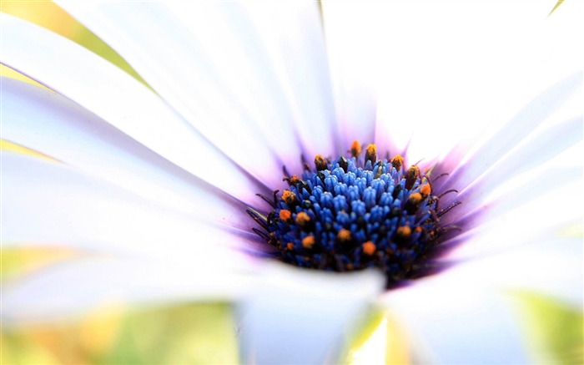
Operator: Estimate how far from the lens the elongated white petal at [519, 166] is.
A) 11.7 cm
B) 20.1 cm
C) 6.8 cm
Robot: C)
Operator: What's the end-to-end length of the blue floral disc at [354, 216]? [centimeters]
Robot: 1.3 cm
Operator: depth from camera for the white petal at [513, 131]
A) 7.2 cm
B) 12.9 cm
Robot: A)
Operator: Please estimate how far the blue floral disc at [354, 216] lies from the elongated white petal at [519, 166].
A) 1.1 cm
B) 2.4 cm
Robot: A)
